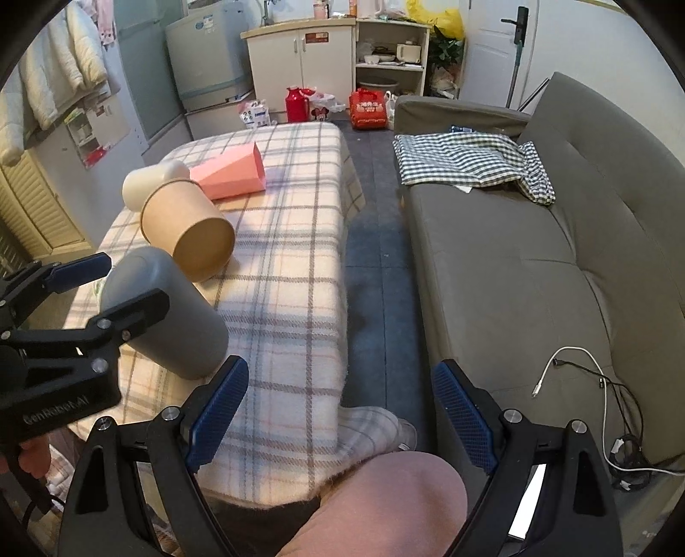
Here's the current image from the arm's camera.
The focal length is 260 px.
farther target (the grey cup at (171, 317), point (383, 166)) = Point (383, 166).
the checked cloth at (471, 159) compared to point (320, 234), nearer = Point (320, 234).
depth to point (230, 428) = 17.2 centimeters.
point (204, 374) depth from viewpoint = 19.2 centimeters.
